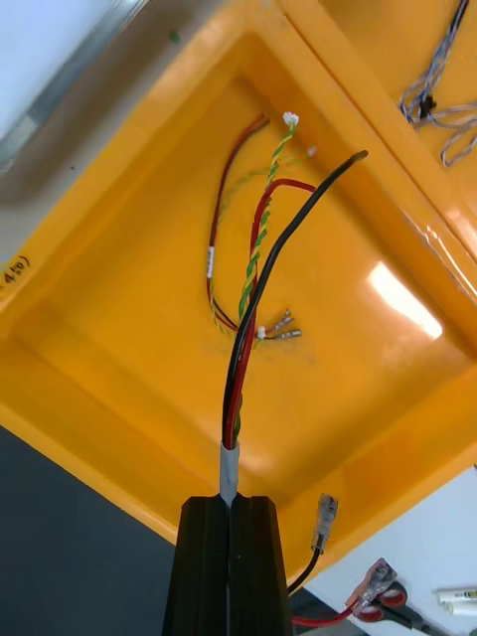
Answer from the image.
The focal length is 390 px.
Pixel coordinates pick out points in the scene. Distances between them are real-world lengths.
Input: Work out how far the spot at (302, 36) is from the spot at (39, 67). Reply in plain English.
Output: approx 17.3 cm
Input: How far away does the spot at (36, 393) sit from the point where this was shot? Reply in plain English.
Output: Roughly 30.1 cm from the viewpoint.
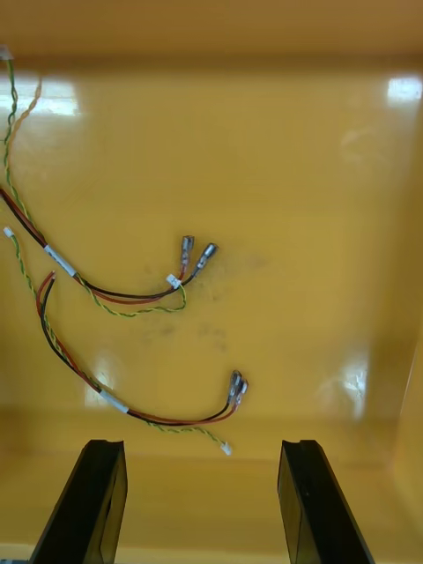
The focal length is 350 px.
Input: Work out how far the spot at (310, 180) is from the spot at (276, 344). Reply in plain English.
Output: approx 10.3 cm
Input: How far away does the spot at (223, 32) sit from the point where this was shot? Reply in plain English.
Output: Roughly 15.5 cm from the viewpoint.
